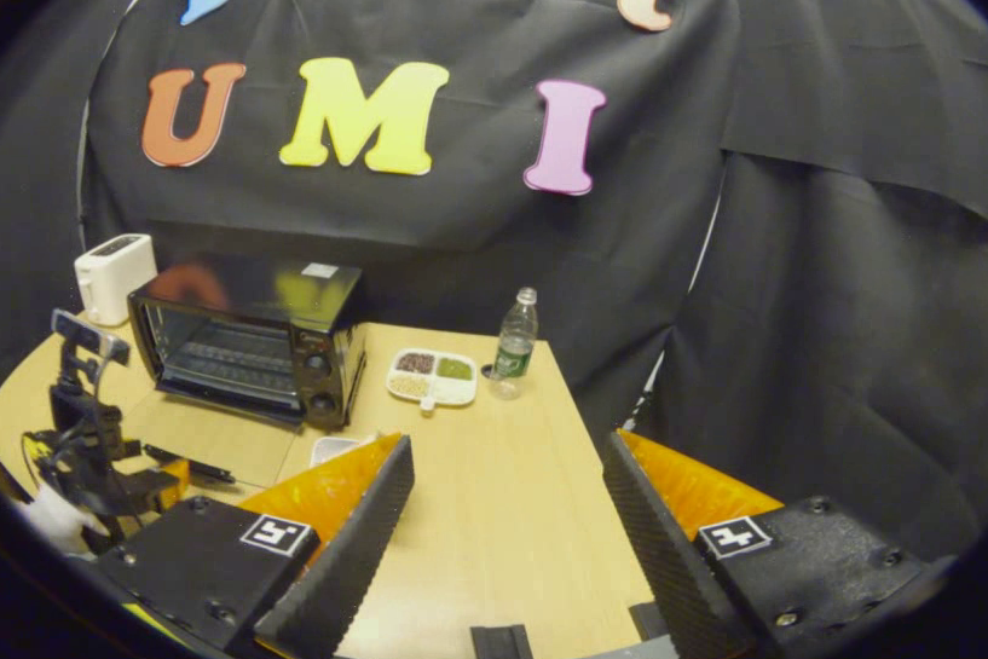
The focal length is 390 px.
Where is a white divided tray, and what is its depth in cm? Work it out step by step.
Pixel: (427, 387)
Edge pixels: (386, 372), (475, 390)
Apparent size = √((475 − 386)² + (390 − 372)²) = 91 px
Physical size ≈ 16.3 cm
Depth = focal length × physical size / apparent size = 390 × 16.3 / 91 = 69.9 cm
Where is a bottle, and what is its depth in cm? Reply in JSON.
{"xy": [519, 327], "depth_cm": 63.7}
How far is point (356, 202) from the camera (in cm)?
80.3
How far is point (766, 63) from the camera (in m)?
0.621
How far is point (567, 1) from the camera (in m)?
0.671
